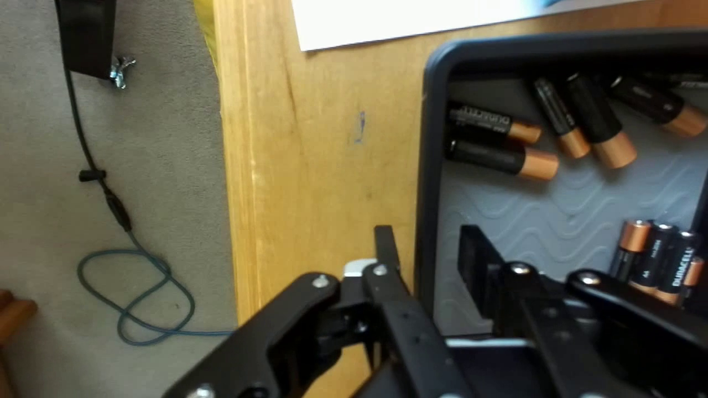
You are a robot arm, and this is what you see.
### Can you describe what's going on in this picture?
A black gripper reaches over a light wooden surface, with one finger on each side of a dark tray's edge. The tray holds several black and copper-colored batteries, and part of a white sheet shows at the top. On the left, a looped cord lies on a greyish carpet.

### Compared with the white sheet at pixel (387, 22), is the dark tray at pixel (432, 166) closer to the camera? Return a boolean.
True

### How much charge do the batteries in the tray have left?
Can't tell from the photo.

